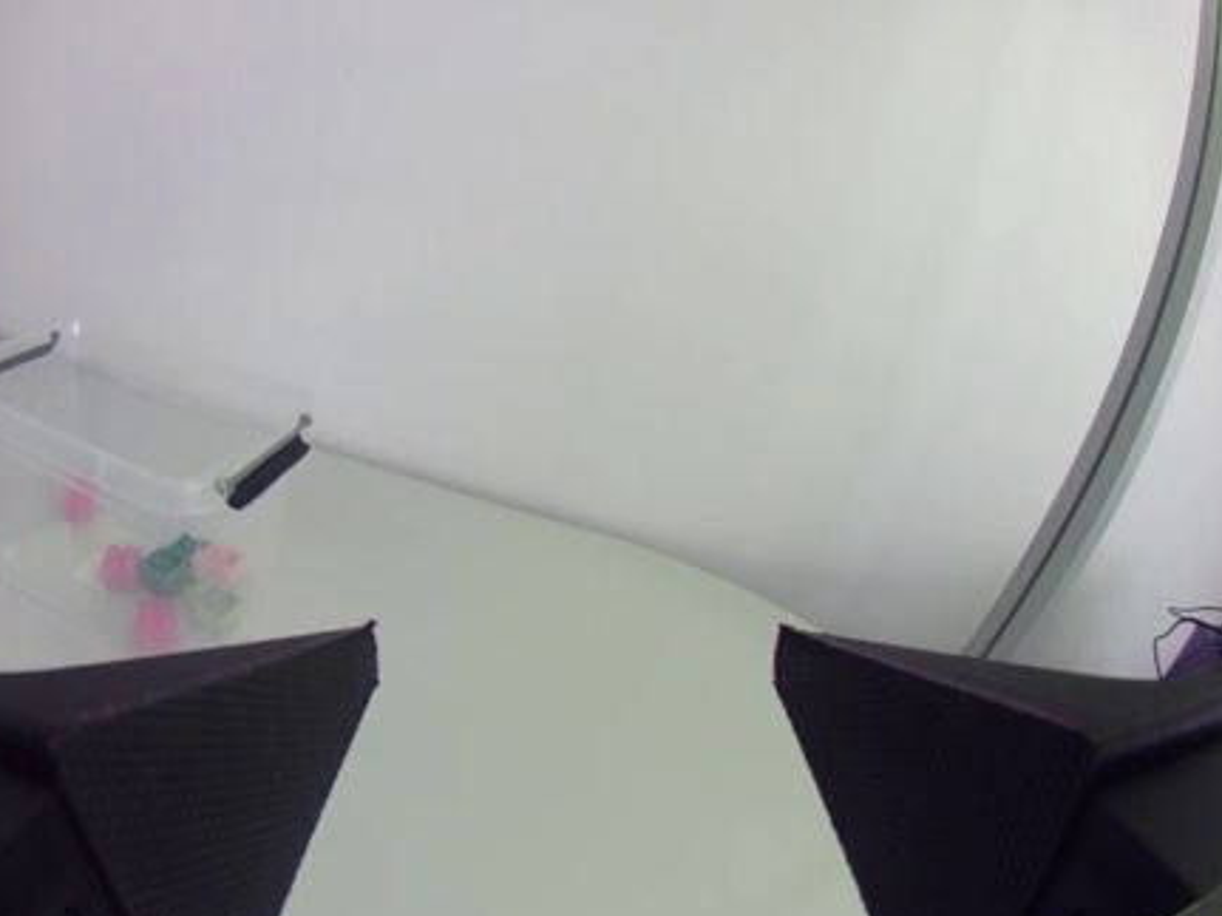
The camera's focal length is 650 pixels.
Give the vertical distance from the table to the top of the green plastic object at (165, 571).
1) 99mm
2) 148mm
1)
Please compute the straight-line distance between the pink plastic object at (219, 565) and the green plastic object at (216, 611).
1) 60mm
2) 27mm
1)
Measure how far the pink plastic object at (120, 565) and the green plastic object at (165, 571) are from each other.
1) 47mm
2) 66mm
2)
